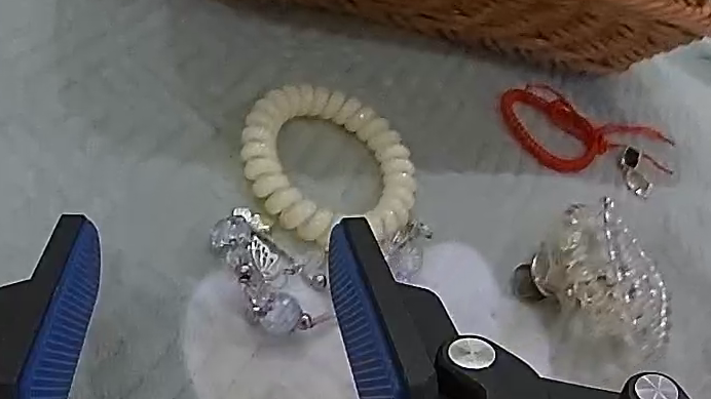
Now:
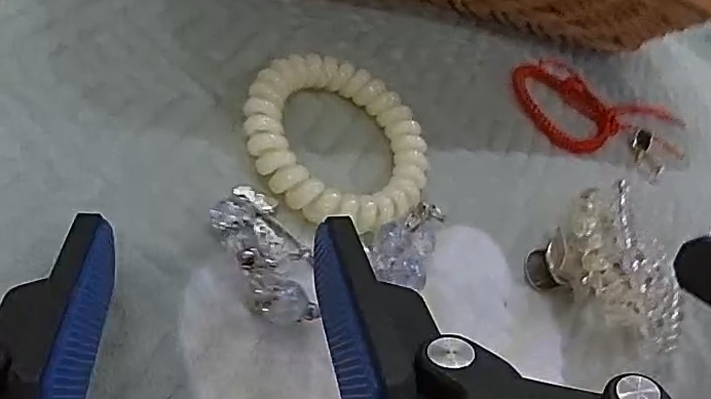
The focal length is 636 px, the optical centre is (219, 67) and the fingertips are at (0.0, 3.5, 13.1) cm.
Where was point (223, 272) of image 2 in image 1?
[223, 286]
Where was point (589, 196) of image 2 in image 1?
[574, 211]
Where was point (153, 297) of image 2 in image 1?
[156, 309]
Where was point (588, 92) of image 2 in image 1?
[575, 114]
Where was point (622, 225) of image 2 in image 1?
[606, 238]
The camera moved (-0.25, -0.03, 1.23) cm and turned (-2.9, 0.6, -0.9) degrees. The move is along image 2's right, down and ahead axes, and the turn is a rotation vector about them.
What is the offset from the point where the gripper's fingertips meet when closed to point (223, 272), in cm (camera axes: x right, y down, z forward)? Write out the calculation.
In image 1: (223, 286)
Lens distortion: too large to triangulate
Estimated depth ≈ 13.5 cm
Right of the camera = (x - centre x) · depth / focal length = (223 - 219) · 13.5 / 636 = 0.1 cm
Down from the camera = (y - centre y) · depth / focal length = (272 - 67) · 13.5 / 636 = 4.4 cm
Offset = (right, down, depth) - fingertips = (0.1, 4.4, 13.5) - (0.0, 3.5, 13.1) = (0.1, 0.9, 0.4) cm
Between the fingers? maybe
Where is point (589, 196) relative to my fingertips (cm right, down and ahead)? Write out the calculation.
In image 1: (574, 211)
Lens distortion: too large to triangulate
Estimated depth ≈ 17.3 cm
Right of the camera ≈ 11.6 cm
Down from the camera ≈ 4.1 cm
Offset = (right, down, depth) - fingertips = (11.6, 4.1, 17.3) - (0.0, 3.5, 13.1) = (11.6, 0.6, 4.2) cm
Between the fingers? no
